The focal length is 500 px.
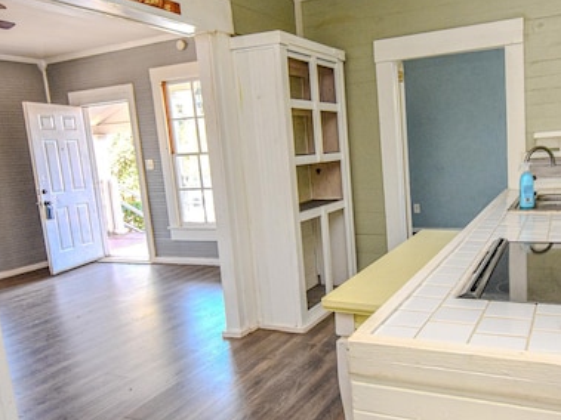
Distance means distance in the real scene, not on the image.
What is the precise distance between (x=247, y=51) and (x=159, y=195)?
314 cm

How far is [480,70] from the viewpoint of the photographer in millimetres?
5278

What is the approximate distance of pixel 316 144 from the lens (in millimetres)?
3688

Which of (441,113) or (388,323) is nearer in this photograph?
(388,323)

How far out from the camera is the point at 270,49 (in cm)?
329

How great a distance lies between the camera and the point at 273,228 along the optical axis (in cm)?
347

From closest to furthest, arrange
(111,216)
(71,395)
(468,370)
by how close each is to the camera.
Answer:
(468,370) < (71,395) < (111,216)

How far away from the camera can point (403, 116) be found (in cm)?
392

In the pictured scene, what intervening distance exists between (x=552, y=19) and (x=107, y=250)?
227 inches

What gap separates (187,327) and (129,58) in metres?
3.57

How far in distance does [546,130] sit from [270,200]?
6.44ft

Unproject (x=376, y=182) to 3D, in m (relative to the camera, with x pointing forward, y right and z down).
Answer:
(4.03, 0.79, -0.22)

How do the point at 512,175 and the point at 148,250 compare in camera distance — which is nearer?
the point at 512,175

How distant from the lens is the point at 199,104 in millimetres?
5813

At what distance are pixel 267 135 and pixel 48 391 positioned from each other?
6.51ft

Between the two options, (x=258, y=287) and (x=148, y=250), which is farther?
(x=148, y=250)

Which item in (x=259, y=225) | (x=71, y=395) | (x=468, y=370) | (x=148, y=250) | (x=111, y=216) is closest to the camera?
(x=468, y=370)

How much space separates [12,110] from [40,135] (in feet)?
2.00

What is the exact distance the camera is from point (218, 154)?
340 centimetres

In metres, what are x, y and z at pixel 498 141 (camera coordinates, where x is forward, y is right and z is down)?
(5.21, 2.38, -0.76)

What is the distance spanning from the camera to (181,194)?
6.01 m

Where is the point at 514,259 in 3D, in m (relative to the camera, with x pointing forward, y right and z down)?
(1.36, 0.67, 0.14)

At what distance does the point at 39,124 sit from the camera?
19.9ft
